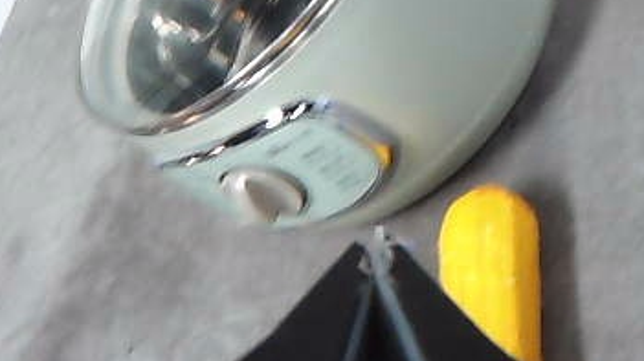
Tell me the gap between the fingertips and the corn located at column 492, row 277. Report lengths in centimeters. Number only.
Answer: 21.6
Fingertips to the pot located at column 388, row 32, what's the distance (centimeters)? Number only.
Answer: 22.0
